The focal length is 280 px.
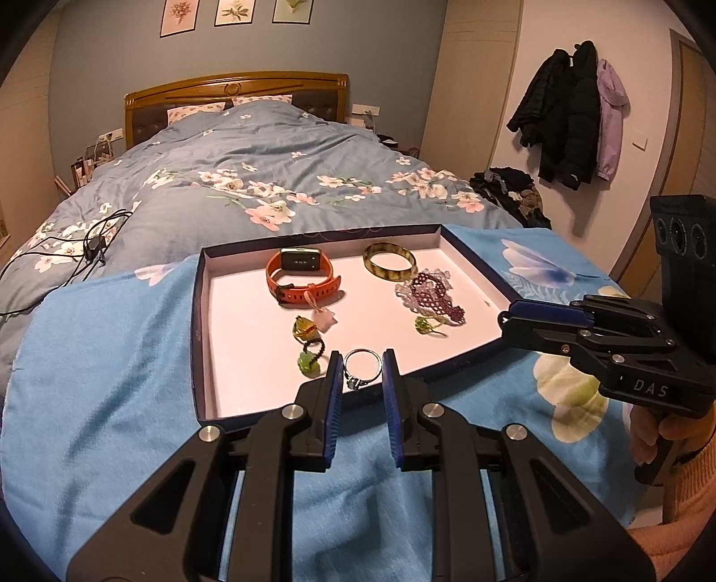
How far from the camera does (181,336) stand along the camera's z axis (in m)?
0.19

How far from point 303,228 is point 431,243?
0.28 metres

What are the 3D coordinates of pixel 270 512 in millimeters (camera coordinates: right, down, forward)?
(-19, 48, 42)

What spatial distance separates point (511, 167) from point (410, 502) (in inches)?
81.27

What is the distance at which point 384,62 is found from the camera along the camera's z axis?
1.78 m

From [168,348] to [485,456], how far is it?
0.737 ft

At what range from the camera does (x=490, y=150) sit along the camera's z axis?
1736 mm

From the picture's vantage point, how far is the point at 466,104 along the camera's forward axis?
179.5 centimetres

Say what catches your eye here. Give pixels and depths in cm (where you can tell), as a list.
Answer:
- mottled green-brown bangle (388, 261)
- blue floral blanket (111, 358)
- orange watch (300, 273): 28.2 cm
- beaded purple bracelet (432, 293)
- tray (202, 322): 19.7 cm
- bed (250, 169): 77.7 cm

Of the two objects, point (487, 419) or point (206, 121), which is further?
point (206, 121)

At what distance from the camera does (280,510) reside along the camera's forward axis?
0.04 m

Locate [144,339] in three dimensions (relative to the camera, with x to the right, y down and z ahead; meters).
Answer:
(-0.181, 0.043, 0.176)

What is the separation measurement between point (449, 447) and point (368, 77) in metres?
2.56

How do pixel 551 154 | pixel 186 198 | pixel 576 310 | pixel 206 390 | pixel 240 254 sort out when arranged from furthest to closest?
pixel 551 154, pixel 186 198, pixel 240 254, pixel 206 390, pixel 576 310

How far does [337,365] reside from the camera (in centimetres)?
11.0

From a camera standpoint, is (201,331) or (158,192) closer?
(201,331)

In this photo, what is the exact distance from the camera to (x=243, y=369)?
0.19m

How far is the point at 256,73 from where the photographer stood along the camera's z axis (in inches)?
58.51
